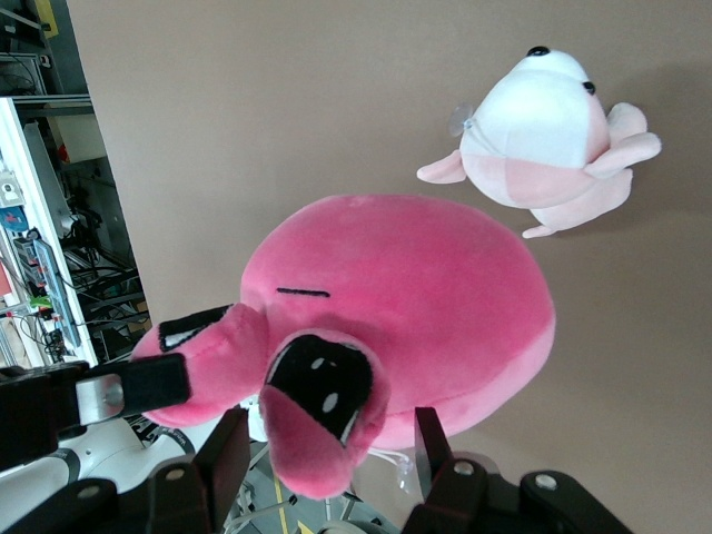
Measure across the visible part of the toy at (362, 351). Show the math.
Physical span ≈ 12.2 cm
Opposite edges: (251, 257), (456, 432)
Span in the image = √((456 - 251)² + (432 - 257)²) = 270 px
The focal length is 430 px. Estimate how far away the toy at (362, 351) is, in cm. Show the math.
Distance = focal length · physical span / span in the image = 430 · 12.2 / 270 = 19.4 cm
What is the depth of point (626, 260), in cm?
42.2
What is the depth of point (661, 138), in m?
0.374
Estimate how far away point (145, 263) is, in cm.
131.7
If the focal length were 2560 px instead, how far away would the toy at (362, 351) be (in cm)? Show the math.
Distance = focal length · physical span / span in the image = 2560 · 12.2 / 270 = 115.7 cm
